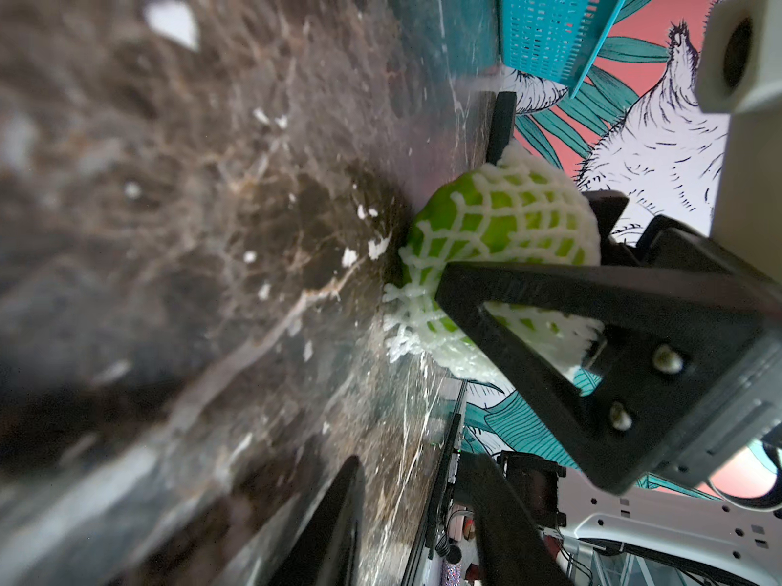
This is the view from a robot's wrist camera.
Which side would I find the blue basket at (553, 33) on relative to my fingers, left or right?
Right.
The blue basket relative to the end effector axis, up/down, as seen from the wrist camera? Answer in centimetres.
Up: 15.3 centimetres.
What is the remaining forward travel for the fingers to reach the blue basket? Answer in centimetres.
35.8 centimetres.
